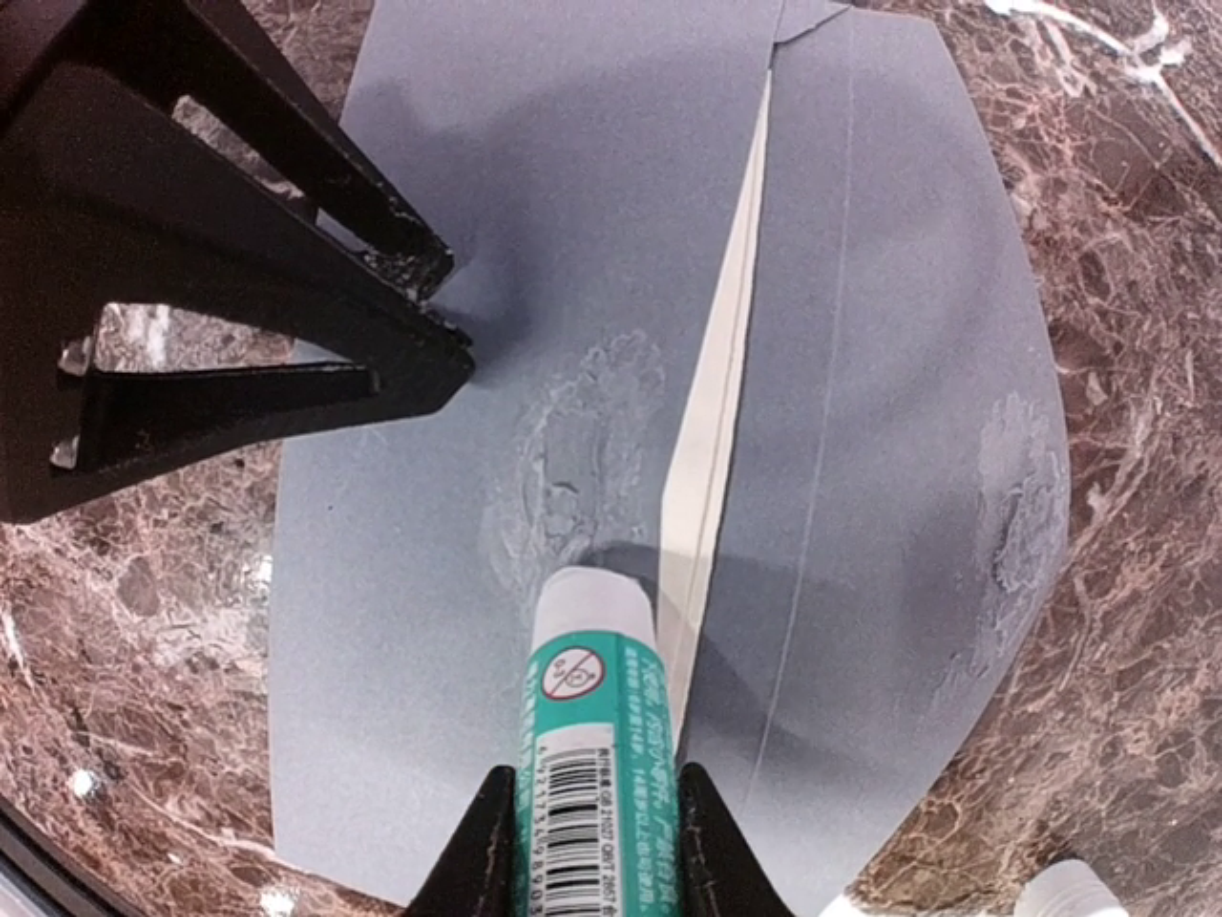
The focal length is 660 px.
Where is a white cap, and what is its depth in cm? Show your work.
Location: (583, 597)
Opposite edges: (537, 609), (650, 609)
Size in the image = 650 - 537 = 113 px
Real size ≈ 1.9 cm
Depth = focal length · real size / size in the image = 660 · 1.9 / 113 = 11.1 cm
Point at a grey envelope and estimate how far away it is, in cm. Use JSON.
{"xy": [569, 142], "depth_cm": 12.0}
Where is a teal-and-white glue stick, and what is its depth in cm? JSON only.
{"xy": [596, 778], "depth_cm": 7.2}
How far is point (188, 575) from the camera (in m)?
0.138
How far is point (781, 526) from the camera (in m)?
0.117
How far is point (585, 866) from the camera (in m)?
0.063
